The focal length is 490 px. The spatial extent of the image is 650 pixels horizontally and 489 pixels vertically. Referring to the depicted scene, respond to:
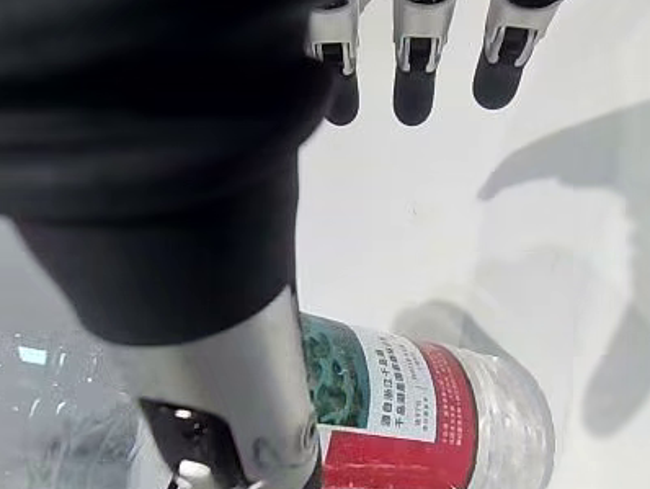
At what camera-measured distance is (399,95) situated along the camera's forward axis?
0.552ft

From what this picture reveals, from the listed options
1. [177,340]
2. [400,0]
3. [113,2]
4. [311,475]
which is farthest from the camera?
[400,0]

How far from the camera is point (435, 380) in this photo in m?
0.150

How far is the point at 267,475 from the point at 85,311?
4.0 cm

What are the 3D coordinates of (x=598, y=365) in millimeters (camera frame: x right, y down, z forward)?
(95, 42, 166)

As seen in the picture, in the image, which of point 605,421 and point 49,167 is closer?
point 49,167

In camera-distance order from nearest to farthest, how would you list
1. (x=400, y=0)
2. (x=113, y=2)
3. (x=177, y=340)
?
(x=113, y=2)
(x=177, y=340)
(x=400, y=0)

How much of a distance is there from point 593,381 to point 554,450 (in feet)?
0.092

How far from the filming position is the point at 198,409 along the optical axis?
0.069 meters

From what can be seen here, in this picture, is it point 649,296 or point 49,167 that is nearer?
point 49,167

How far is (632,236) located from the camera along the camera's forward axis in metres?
0.167

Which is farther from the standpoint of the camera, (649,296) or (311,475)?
(649,296)

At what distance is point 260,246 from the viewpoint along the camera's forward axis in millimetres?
64

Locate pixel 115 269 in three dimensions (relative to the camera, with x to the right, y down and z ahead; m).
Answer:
(-0.024, 0.003, 0.059)

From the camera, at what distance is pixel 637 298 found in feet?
0.528

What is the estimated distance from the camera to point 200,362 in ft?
0.221

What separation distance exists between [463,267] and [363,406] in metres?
0.127

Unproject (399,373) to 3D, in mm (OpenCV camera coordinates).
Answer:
(22, 38, 144)

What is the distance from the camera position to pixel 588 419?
0.163 meters

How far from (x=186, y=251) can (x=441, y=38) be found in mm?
110

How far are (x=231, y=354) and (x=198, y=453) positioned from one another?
1.6 centimetres

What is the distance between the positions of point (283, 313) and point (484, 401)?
0.349 ft

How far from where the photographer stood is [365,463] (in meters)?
0.131
